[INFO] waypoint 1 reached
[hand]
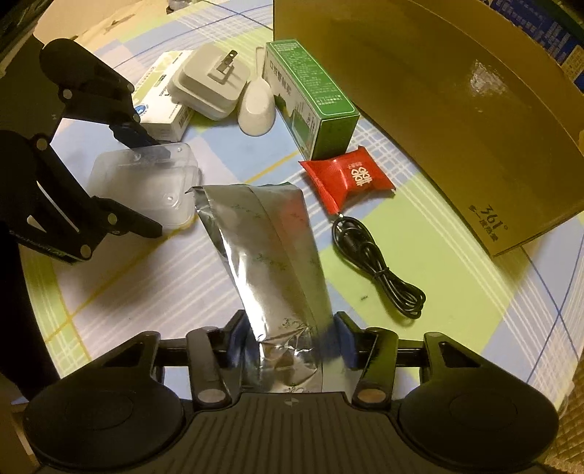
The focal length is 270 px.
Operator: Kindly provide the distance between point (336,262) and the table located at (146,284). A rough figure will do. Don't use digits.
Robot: five inches
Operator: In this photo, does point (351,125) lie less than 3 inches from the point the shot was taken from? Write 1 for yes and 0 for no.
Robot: 0
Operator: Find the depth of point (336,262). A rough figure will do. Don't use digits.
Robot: seven inches
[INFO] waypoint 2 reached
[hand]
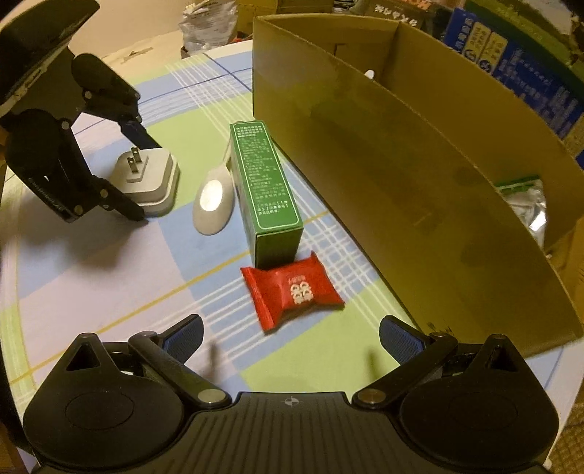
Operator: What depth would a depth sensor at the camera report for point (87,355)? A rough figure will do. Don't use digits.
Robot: three inches
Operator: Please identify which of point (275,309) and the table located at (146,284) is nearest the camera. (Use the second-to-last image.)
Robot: point (275,309)
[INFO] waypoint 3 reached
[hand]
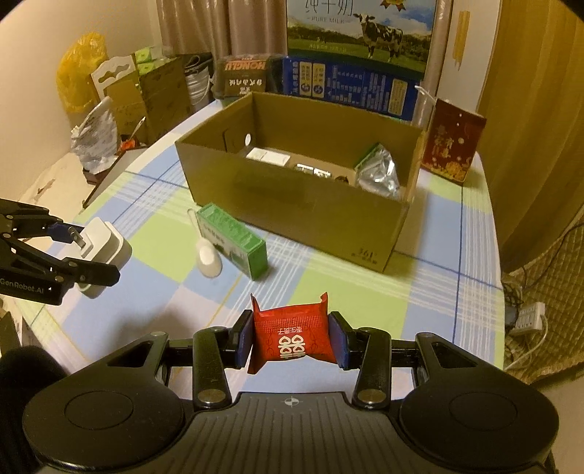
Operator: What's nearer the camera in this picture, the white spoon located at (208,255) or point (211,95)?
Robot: the white spoon located at (208,255)
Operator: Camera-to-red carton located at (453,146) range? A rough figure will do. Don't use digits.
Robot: seventeen inches
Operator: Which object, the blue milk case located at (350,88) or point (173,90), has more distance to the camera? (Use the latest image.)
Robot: point (173,90)
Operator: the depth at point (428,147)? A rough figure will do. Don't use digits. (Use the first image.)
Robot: seven inches
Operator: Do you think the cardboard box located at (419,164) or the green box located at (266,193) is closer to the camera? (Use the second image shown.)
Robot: the cardboard box
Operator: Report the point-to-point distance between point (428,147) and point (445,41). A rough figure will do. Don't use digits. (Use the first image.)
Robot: four inches
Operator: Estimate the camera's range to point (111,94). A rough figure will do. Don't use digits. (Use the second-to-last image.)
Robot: seven inches
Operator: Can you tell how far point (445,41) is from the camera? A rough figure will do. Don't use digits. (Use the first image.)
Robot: four inches
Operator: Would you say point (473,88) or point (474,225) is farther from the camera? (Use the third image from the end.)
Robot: point (474,225)
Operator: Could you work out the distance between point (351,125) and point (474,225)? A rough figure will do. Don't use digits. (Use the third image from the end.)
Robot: five inches
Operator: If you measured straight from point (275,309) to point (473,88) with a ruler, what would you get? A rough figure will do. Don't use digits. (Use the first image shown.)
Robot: seven inches
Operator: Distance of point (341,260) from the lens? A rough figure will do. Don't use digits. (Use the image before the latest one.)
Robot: nine inches
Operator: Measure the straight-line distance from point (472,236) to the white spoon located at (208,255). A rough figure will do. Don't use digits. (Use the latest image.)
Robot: seventeen inches
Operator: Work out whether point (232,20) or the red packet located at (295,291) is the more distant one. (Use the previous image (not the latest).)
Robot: point (232,20)
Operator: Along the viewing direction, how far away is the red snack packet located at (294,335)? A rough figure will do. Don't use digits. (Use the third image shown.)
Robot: five inches
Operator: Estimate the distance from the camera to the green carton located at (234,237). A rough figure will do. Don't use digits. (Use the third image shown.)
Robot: thirteen inches
